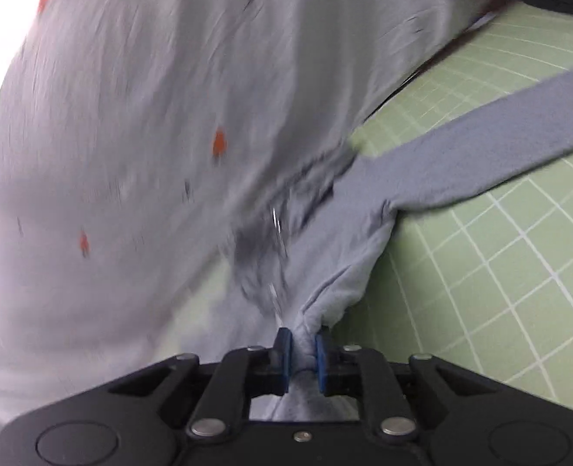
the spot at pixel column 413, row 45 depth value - 48 centimetres
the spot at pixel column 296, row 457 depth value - 5 centimetres
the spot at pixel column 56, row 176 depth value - 65 centimetres
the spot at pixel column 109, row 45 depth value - 49 centimetres
